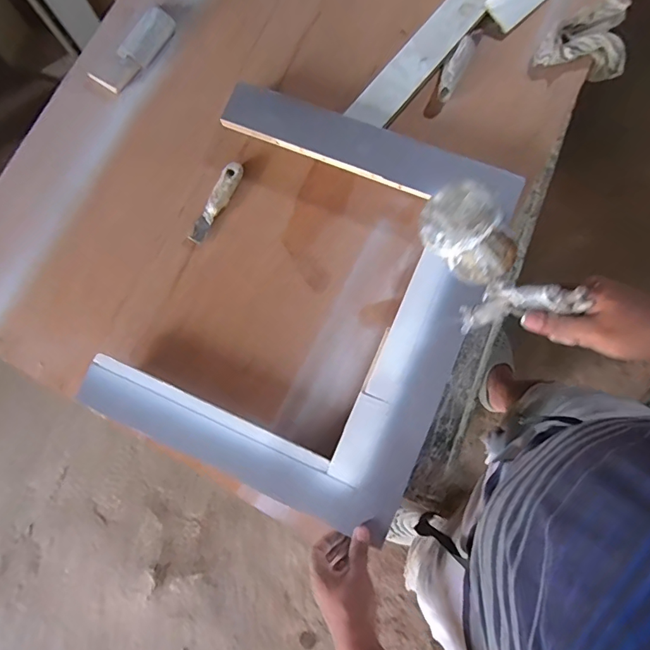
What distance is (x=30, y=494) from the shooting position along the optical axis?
53.13 inches

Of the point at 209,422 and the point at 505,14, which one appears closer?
the point at 209,422

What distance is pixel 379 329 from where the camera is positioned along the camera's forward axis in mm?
707

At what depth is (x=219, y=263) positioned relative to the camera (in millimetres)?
769

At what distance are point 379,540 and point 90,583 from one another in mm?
1106

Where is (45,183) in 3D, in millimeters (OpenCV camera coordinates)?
(-481, -244, 764)

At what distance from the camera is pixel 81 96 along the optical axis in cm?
80.7

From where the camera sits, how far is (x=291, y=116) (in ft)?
2.369

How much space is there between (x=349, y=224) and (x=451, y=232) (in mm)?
330

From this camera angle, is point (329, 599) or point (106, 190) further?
point (106, 190)

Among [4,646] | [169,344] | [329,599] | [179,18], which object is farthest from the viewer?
[4,646]

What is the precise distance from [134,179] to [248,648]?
1.273m

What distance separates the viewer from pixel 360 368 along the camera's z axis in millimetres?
699

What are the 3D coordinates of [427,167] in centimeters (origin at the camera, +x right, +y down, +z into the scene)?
(15.9, -24.5, 70.7)

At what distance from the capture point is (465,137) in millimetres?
768

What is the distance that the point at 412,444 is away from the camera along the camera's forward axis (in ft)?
2.117

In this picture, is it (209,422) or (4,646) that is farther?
(4,646)

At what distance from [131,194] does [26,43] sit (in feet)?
4.044

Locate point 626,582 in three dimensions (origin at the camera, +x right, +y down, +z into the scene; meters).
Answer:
(0.179, 0.153, 0.277)

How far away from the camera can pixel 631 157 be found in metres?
1.574

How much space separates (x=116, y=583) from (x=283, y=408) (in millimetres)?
998

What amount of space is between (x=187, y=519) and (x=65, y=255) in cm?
90.8

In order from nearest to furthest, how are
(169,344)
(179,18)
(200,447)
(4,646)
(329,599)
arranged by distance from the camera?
(329,599) → (200,447) → (169,344) → (179,18) → (4,646)
